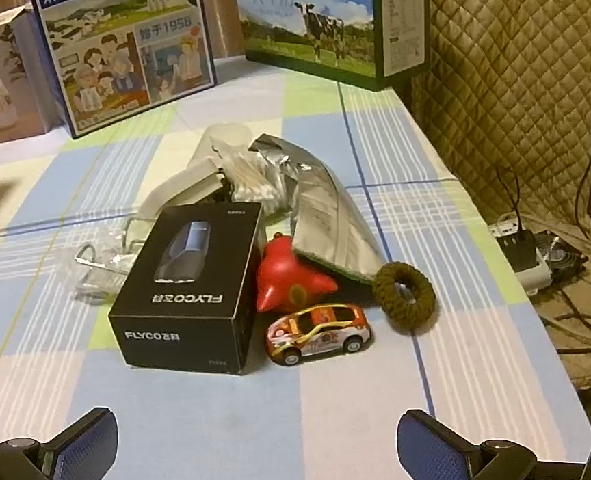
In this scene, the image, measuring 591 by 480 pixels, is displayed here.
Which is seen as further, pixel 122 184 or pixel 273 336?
pixel 122 184

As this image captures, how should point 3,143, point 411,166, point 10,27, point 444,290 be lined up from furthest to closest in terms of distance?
point 3,143, point 10,27, point 411,166, point 444,290

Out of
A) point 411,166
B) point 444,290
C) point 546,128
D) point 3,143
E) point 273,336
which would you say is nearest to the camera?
point 273,336

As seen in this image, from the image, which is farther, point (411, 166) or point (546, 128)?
point (546, 128)

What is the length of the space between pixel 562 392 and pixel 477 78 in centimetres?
65.7

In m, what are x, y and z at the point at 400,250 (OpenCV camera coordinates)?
(0.082, 0.007, 0.393)

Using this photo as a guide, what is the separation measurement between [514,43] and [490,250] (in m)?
0.570

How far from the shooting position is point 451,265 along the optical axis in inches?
14.68

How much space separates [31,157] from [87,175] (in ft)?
0.435

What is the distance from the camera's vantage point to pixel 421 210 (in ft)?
1.429

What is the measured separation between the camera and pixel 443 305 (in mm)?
340

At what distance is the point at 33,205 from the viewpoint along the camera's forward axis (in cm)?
51.0

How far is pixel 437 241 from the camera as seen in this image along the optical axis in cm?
39.9

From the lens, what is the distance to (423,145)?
0.529 metres

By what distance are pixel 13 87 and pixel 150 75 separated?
0.650ft

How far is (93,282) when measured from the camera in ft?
1.230

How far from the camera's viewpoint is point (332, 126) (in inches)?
22.76

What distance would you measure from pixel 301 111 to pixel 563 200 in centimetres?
60.5

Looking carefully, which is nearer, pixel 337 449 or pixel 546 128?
pixel 337 449

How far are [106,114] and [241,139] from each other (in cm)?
22.8

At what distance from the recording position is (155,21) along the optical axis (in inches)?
24.56

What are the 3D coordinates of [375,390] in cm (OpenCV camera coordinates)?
(4.8, 8.7, 28.8)

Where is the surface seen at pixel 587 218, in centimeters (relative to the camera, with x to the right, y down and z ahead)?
(58.7, -5.6, 91.0)
